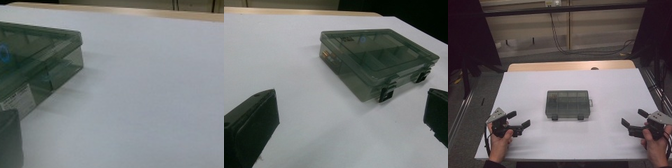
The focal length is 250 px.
### I'm trying to tell which is farther from the camera, pixel (206, 147) or pixel (204, 91).
pixel (204, 91)

### distance from camera to pixel (149, 128)? In metres, please. Roughly is fine. Leave out the unit.
0.21

### How far does the camera sit from pixel (73, 167)? In metres, please. Roughly is fine. Leave out the unit.
0.19

### Could you figure out which of pixel (177, 120) and pixel (132, 162) is farther away?
pixel (177, 120)

### For this image, determine the depth of pixel (186, 123). In metres, please. Roughly is fine. Leave out the unit.
0.21

